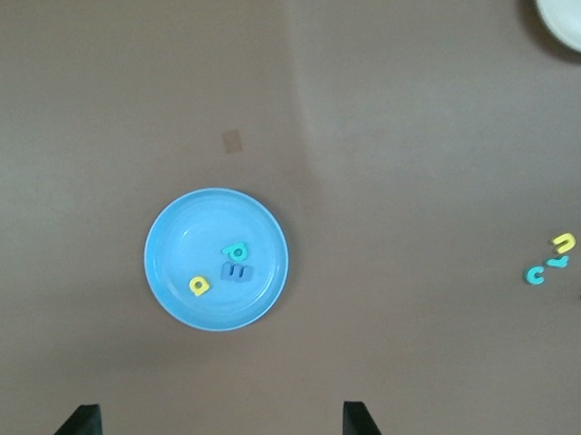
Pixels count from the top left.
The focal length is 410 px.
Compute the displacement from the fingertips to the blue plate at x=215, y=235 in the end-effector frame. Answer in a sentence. The fingertips will meet the blue plate at x=215, y=235 after a gripper-frame move of 39 millimetres left, 55 millimetres up and 416 millimetres forward.
